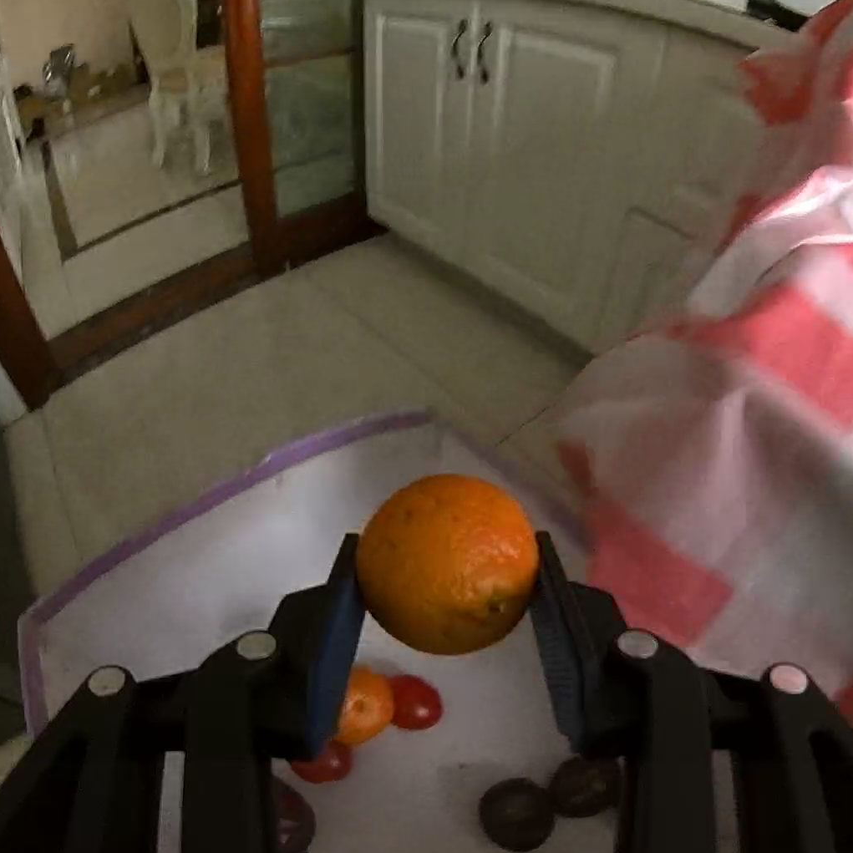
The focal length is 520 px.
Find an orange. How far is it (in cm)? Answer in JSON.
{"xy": [444, 564], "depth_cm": 9.8}
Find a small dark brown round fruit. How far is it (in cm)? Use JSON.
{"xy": [515, 809], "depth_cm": 20.6}
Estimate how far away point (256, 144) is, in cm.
115.8
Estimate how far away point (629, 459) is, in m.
0.14
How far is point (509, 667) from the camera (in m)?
0.28
